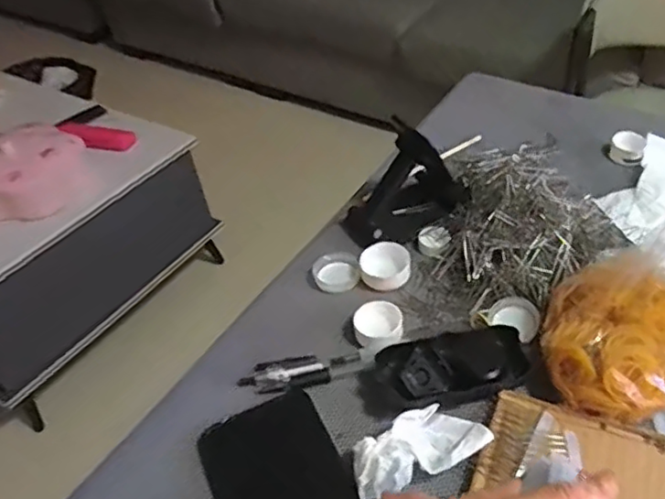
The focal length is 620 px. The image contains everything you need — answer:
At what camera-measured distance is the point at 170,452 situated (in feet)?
1.47

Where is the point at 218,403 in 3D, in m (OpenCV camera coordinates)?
(-0.081, 0.113, 0.467)

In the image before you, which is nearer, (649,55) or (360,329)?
(360,329)

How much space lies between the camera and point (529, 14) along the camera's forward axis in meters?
2.08

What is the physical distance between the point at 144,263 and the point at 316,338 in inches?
37.09

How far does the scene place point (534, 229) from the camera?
0.51 metres

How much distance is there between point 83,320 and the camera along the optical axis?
1.32 m

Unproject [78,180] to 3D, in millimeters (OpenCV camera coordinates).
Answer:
(-473, -127, 1297)

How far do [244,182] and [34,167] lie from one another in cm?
94.1

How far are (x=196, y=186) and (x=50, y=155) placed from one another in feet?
0.91

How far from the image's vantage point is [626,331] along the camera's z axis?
1.328 feet

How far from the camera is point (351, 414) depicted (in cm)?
45.0

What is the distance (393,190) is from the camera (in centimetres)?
57.8

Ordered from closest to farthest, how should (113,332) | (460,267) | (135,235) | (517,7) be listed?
1. (460,267)
2. (135,235)
3. (113,332)
4. (517,7)

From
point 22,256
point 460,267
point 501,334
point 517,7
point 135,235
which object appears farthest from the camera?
point 517,7

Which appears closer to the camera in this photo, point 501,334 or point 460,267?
point 501,334

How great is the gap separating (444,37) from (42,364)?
4.990ft

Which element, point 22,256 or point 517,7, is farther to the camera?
point 517,7

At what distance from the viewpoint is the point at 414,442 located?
405 mm

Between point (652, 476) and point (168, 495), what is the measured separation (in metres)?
0.33

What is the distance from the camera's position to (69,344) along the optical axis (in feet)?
4.31

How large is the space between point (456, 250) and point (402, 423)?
0.604 feet

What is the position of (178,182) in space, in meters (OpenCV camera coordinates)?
(-0.312, -0.137, 1.393)
